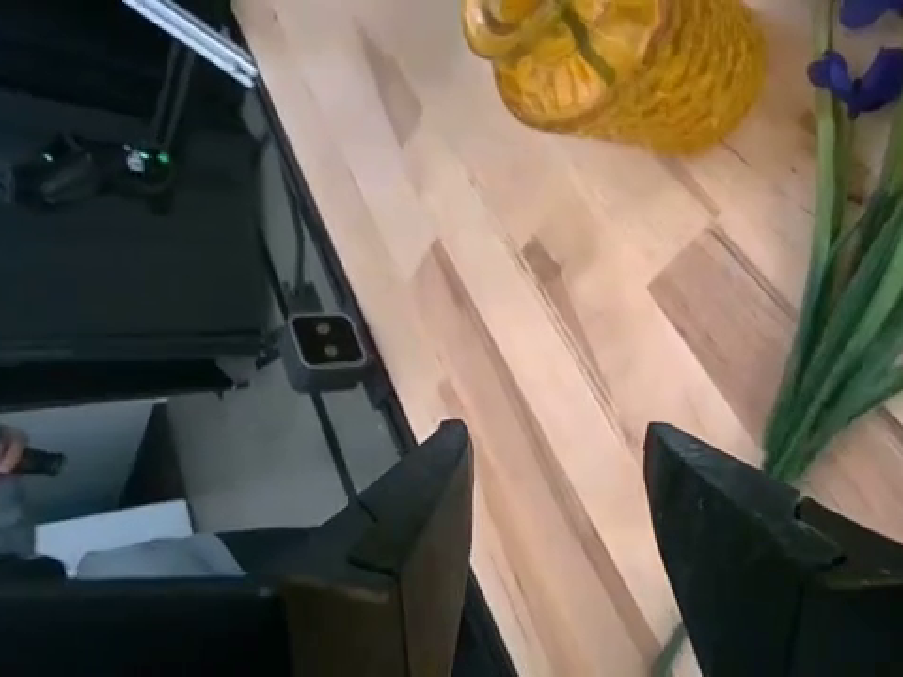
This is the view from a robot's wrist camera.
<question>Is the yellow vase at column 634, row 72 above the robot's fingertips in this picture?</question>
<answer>Yes</answer>
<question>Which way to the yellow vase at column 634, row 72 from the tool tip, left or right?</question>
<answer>Right</answer>
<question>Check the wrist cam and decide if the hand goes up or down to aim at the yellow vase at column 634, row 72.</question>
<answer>Up</answer>
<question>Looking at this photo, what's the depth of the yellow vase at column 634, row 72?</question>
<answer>18.0cm</answer>
